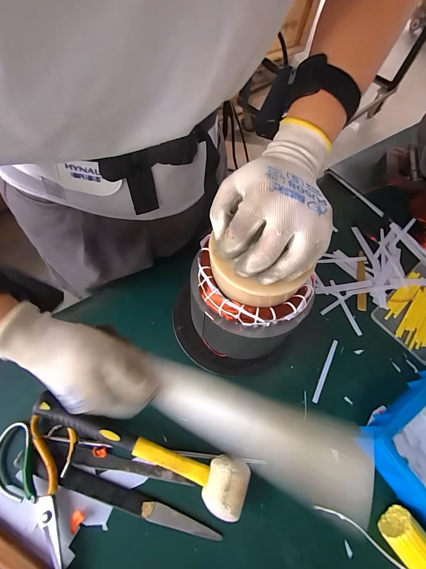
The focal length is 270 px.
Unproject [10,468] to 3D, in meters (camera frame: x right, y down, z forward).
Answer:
(-0.257, 0.234, 0.349)

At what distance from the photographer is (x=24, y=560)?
0.310 meters

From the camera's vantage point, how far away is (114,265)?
0.424 m

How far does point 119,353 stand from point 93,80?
200mm

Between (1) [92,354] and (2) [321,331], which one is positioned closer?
(1) [92,354]

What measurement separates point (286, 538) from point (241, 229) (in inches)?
15.27

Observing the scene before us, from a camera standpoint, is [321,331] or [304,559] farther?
[321,331]

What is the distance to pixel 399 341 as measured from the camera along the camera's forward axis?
1.551ft

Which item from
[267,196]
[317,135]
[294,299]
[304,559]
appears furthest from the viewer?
[304,559]

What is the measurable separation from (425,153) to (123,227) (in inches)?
24.82

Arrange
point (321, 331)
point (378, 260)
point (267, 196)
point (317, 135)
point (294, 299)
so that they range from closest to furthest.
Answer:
1. point (267, 196)
2. point (317, 135)
3. point (294, 299)
4. point (321, 331)
5. point (378, 260)

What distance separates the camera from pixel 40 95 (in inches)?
6.15

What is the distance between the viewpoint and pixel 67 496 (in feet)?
1.108

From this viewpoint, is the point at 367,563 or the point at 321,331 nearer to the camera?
the point at 367,563

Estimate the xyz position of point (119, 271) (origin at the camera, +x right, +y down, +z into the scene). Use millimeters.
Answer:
(-152, -21, 444)

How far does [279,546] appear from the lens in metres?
0.339

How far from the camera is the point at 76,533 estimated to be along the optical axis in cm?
32.6

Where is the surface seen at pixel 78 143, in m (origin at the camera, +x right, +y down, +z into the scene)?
(-0.100, -0.105, 0.205)

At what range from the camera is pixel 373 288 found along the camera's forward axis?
51.8cm

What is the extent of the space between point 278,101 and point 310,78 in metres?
0.043

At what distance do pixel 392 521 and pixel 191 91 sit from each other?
521 mm

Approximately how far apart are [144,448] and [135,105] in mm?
366

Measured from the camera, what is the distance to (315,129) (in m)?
0.254
